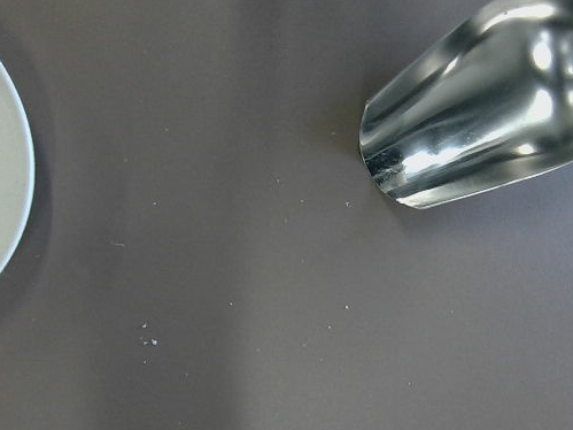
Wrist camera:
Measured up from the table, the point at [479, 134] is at 1 inch.
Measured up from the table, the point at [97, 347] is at 0 inches.
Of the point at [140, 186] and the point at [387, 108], the point at [387, 108] is higher.
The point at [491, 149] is 1 inch above the table.
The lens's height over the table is 13 inches.
